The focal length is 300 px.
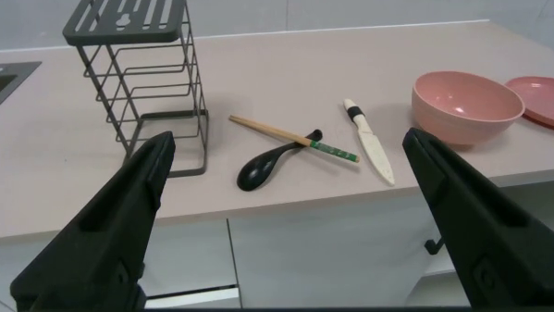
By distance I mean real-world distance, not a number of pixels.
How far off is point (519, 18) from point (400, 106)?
2.405 feet

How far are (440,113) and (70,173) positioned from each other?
1.748 ft

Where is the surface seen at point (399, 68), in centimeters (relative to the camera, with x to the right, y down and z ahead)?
(27.2, -19.6, 68.5)

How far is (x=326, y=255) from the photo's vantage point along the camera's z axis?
51.8cm

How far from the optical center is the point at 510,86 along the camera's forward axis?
60.4 centimetres

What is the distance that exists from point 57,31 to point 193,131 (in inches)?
22.19

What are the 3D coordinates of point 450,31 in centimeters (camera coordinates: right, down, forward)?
(49.2, -35.4, 86.9)

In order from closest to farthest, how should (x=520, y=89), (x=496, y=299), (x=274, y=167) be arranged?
(x=496, y=299) → (x=274, y=167) → (x=520, y=89)

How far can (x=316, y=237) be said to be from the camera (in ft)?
1.540

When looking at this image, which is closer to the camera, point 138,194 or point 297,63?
point 138,194

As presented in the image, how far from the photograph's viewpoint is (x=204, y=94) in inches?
23.15

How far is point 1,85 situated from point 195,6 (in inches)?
18.31

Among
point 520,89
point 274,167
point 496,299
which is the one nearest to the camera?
point 496,299

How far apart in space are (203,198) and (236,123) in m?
0.168

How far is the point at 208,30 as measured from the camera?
0.807 m

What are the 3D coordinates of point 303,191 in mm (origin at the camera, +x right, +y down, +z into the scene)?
(35, 47, 403)

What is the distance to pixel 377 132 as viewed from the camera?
0.499m

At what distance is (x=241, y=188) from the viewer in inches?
15.66

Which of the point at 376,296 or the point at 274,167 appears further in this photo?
the point at 376,296

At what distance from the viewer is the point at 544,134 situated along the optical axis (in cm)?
50.4

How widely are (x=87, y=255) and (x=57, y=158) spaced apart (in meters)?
0.481

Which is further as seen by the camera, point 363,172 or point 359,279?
point 359,279

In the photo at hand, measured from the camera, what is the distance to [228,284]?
1.760ft
